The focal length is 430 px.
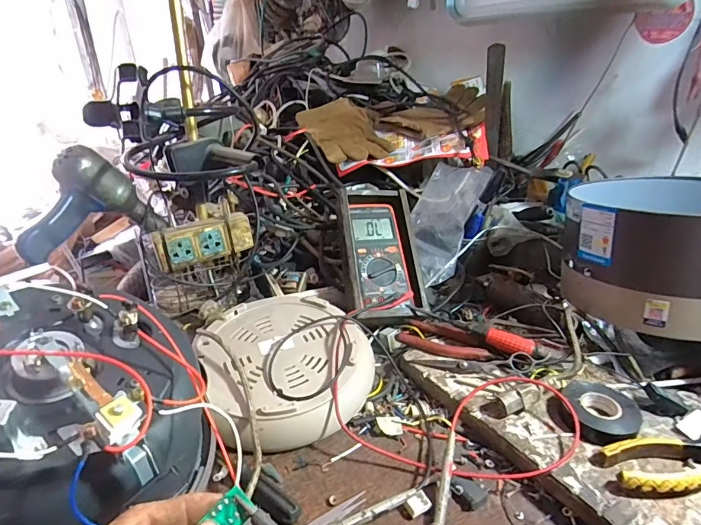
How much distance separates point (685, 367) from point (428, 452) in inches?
13.09

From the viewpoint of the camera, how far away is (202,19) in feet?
7.387

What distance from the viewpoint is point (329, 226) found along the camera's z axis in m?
0.709

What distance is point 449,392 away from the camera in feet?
1.609

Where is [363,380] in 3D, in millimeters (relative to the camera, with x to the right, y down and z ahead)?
(15, 137, 502)

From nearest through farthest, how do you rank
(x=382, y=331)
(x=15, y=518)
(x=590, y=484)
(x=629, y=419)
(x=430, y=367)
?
(x=15, y=518)
(x=590, y=484)
(x=629, y=419)
(x=430, y=367)
(x=382, y=331)

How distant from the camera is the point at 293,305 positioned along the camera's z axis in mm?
584

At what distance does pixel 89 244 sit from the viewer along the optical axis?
1911 millimetres

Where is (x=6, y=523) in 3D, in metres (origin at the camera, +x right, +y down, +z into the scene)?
(-0.189, 0.144, 0.239)

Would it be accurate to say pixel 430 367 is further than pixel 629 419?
Yes

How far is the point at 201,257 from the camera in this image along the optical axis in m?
0.618

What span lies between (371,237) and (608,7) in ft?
1.907

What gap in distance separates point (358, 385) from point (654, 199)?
0.667 meters

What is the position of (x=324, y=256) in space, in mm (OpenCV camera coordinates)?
(-42, -9, 689)

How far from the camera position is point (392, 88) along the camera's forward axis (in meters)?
1.094

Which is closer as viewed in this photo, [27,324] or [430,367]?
[27,324]

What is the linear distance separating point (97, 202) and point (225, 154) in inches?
6.74

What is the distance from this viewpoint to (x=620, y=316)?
20.05 inches

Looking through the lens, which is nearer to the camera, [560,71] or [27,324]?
[27,324]

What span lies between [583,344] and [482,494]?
285 millimetres

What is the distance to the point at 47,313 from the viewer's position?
320 mm

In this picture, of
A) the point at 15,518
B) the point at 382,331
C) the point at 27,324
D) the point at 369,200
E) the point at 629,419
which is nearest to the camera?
the point at 15,518

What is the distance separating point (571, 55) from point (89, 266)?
1.921 m
